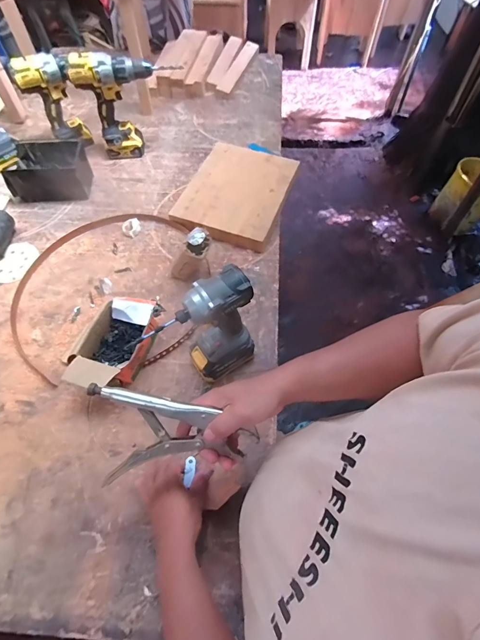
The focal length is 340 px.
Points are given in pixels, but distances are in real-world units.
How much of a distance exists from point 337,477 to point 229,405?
0.163 metres

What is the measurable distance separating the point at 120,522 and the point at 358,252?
6.068ft

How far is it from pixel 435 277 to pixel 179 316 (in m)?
1.819

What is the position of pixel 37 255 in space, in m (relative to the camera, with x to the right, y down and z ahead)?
(-0.493, -0.158, 0.824)

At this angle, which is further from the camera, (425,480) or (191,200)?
(191,200)

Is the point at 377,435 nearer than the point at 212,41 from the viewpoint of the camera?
Yes

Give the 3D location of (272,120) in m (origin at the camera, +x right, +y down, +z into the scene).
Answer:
(0.112, -0.677, 1.138)

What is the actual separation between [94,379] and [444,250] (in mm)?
2023

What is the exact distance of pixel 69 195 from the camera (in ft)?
3.032

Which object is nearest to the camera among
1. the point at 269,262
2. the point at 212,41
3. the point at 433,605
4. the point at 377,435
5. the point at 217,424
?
the point at 433,605

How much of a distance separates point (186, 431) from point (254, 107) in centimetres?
117.1

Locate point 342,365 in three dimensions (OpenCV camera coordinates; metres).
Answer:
(0.125, 0.055, 0.412)

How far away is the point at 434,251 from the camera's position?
1.939 m

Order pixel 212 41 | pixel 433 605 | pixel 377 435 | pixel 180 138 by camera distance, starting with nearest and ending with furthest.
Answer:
pixel 433 605
pixel 377 435
pixel 180 138
pixel 212 41

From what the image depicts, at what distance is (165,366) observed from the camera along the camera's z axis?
689 mm

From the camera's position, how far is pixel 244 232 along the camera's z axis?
0.820 meters

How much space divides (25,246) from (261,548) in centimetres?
86.0

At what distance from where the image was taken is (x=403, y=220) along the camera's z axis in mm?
2077

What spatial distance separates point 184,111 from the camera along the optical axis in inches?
45.63

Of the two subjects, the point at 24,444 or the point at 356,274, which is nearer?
the point at 24,444

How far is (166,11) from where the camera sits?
1287mm

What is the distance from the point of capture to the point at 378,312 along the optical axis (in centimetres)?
177.4

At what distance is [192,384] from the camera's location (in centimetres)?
67.5
